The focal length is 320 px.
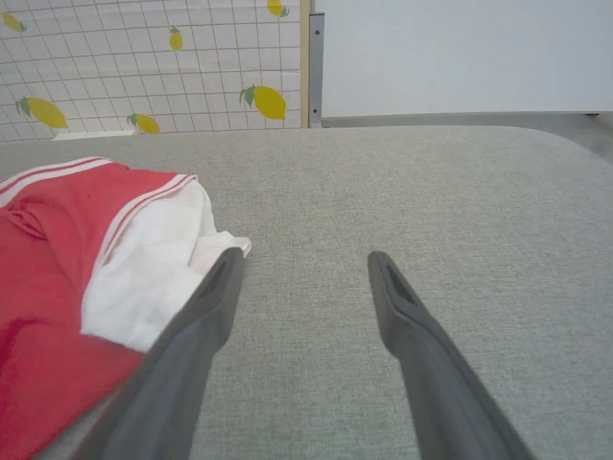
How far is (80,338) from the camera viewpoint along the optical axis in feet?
0.511

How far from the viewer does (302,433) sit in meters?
0.135

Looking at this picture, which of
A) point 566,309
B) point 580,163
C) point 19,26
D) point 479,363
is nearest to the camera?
point 479,363

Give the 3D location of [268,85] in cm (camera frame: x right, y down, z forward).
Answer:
(-9.3, -36.1, 78.0)

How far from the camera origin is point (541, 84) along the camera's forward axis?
1.008 m

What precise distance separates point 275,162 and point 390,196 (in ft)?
0.364

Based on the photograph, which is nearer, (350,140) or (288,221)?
(288,221)

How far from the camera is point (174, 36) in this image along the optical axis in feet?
2.264

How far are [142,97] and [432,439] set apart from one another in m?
0.919

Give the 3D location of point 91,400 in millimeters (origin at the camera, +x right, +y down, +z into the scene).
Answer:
(-97, 77, 136)

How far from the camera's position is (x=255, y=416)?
0.140m

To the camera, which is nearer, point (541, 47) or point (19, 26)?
point (19, 26)

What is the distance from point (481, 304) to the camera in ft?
0.606

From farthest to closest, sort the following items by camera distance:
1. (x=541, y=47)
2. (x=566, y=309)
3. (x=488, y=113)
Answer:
1. (x=488, y=113)
2. (x=541, y=47)
3. (x=566, y=309)

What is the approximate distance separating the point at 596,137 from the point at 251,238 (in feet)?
4.351

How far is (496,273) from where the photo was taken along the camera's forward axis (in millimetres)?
203

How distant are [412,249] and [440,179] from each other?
9.9 centimetres

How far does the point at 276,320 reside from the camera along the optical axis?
173 millimetres

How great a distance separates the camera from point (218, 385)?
0.491 ft

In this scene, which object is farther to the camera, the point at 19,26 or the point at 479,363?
the point at 19,26

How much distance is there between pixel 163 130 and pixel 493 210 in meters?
0.836

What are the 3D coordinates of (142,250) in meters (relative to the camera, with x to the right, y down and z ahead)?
(-0.092, 0.012, 0.174)

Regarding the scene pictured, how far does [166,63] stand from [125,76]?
11.2cm
